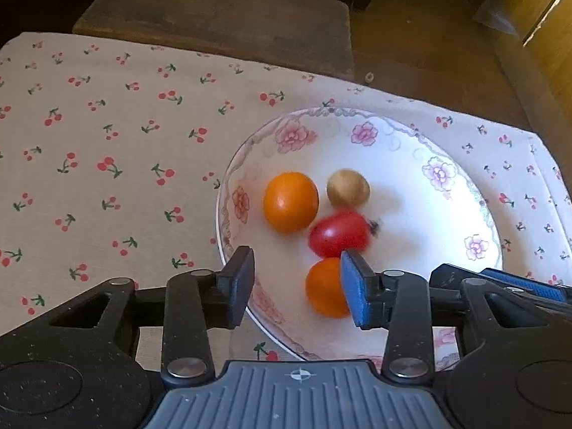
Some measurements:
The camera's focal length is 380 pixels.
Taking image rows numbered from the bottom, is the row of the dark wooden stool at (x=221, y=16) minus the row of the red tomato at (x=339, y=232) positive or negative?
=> positive
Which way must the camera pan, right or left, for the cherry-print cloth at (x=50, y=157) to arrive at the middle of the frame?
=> left
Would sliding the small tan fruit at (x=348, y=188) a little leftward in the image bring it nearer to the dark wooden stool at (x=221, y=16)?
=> yes
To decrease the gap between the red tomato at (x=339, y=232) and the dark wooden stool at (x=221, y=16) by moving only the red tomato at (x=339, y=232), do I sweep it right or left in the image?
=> left
